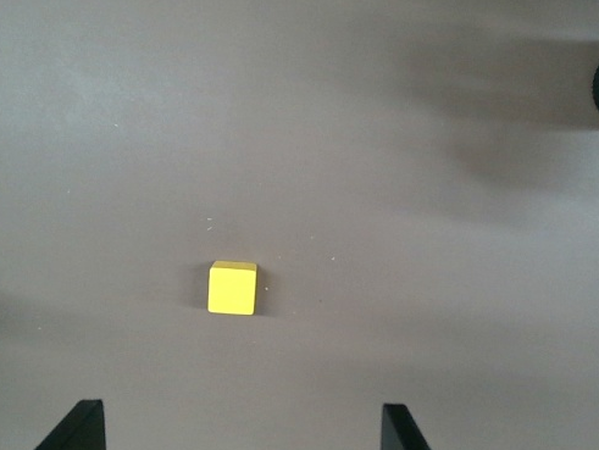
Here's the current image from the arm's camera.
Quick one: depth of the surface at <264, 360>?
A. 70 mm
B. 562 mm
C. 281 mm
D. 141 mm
B. 562 mm
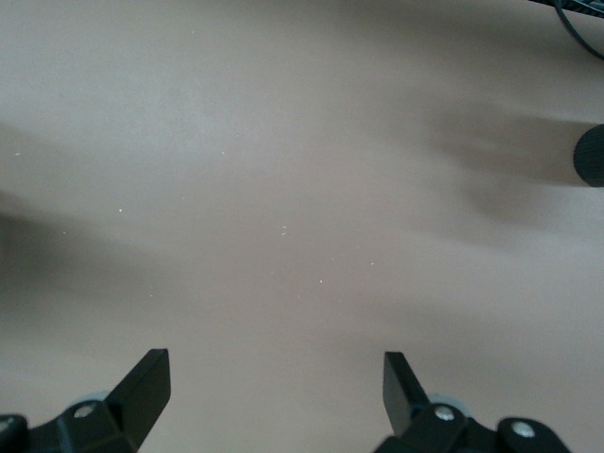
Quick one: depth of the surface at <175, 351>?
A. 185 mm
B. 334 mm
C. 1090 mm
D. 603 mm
D. 603 mm
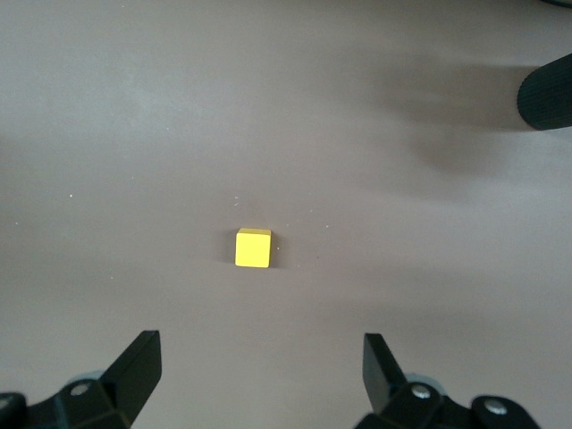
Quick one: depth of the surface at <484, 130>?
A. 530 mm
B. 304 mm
A. 530 mm
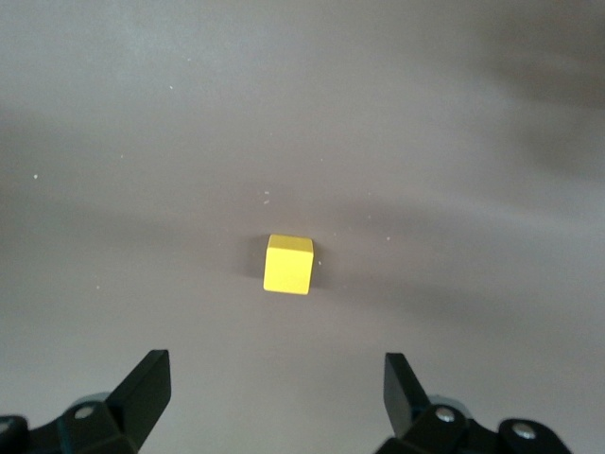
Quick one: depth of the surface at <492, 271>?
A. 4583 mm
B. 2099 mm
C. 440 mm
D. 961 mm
C. 440 mm
